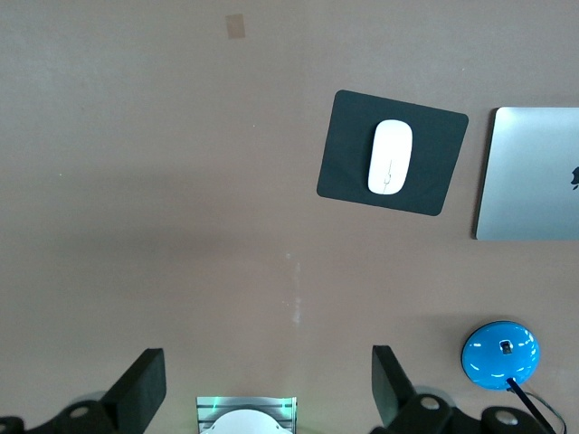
A gripper closing on the white mouse at pixel <393, 137> needs an opening of about 5.7 centimetres.
Judging from the image, the white mouse at pixel <393, 137> is about 11.1 centimetres long.
